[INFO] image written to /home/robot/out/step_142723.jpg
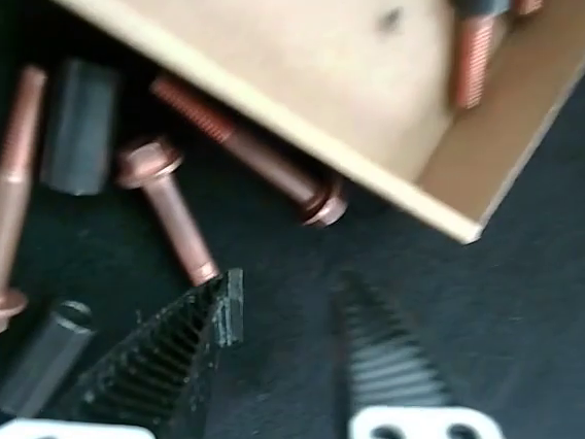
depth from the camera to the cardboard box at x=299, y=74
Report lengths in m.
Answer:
0.144 metres
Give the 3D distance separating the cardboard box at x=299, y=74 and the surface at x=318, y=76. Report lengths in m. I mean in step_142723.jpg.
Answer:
0.007 metres
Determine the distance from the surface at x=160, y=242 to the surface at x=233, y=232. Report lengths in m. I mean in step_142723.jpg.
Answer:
0.024 metres
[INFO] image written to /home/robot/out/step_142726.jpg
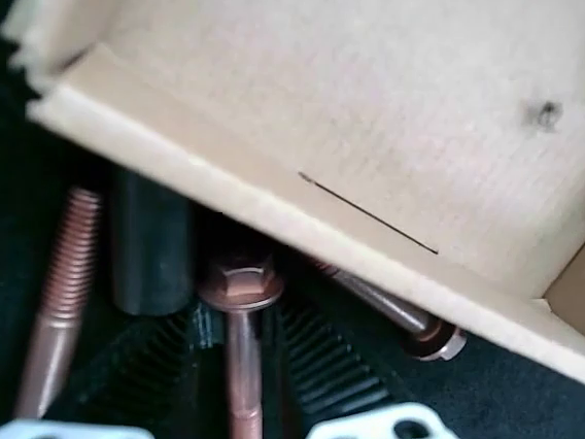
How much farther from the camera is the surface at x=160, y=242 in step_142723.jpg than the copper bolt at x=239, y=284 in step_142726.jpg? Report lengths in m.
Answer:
0.046 metres
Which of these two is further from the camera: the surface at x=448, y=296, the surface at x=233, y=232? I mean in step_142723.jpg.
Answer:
the surface at x=448, y=296
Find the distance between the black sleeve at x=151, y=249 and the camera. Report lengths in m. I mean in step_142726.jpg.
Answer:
0.093 metres
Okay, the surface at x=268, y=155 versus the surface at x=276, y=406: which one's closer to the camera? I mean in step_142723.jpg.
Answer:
the surface at x=268, y=155
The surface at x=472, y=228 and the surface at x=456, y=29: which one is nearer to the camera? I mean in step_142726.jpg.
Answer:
the surface at x=456, y=29
